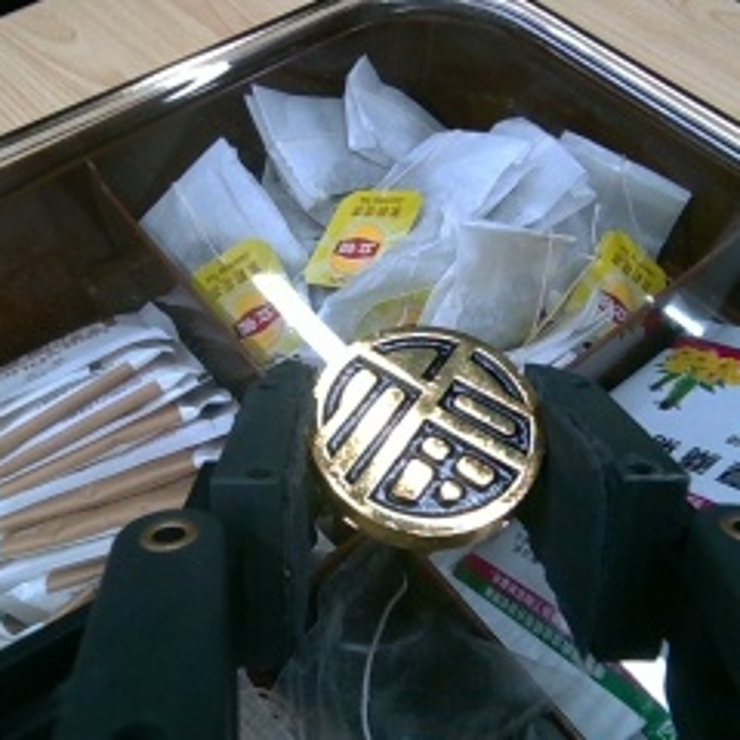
Ignore everything else; how wide is the round gold disc? Use mm. about 30 mm
Estimate the camera's range to the round gold disc. Use mm. about 92 mm
